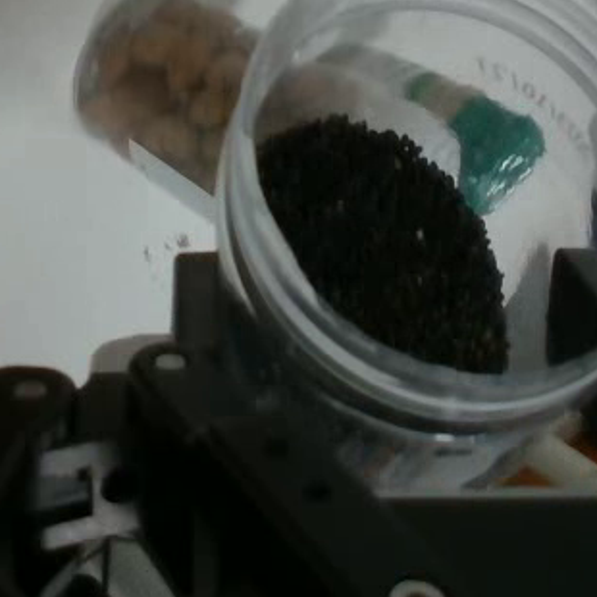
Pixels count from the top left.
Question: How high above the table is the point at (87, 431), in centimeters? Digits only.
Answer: 20.1

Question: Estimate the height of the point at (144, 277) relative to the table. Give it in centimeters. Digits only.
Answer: 0.0

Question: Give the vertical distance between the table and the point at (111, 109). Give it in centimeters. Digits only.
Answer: 1.9

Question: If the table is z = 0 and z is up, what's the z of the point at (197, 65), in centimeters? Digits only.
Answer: 4.3

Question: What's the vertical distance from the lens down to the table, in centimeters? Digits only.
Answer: 27.8

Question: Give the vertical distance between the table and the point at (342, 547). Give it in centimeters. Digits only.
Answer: 24.3

